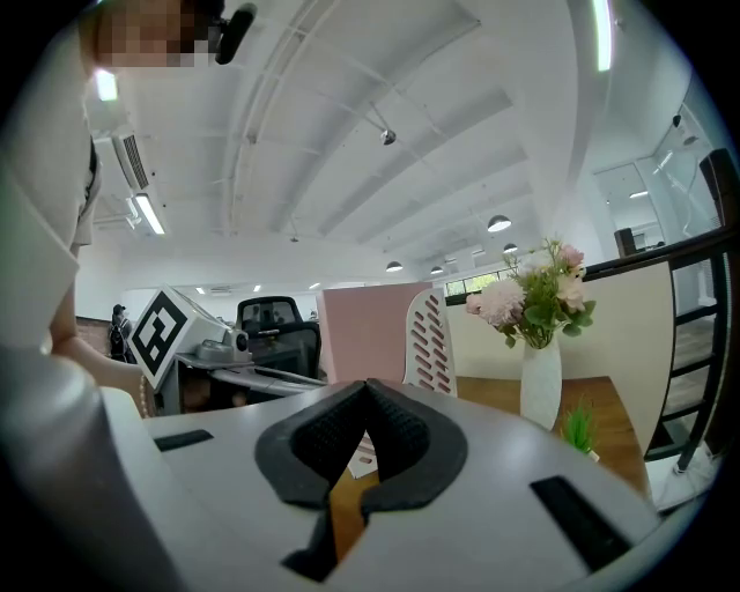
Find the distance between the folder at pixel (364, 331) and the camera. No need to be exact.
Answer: 1ft
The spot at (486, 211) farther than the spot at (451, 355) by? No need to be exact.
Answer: 11ft
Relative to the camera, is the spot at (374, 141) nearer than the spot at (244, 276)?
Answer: yep
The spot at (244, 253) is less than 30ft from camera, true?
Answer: yep
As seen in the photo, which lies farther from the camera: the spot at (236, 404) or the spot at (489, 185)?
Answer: the spot at (489, 185)
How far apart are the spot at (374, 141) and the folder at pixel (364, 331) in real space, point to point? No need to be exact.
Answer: 10ft
